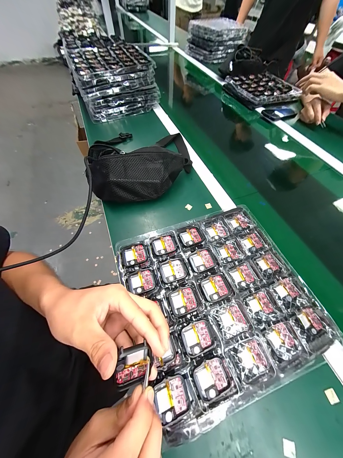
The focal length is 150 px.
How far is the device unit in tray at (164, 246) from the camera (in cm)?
28.8
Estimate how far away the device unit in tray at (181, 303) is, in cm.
24.1
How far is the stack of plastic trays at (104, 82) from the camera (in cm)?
65.5
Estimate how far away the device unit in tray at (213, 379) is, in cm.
19.6
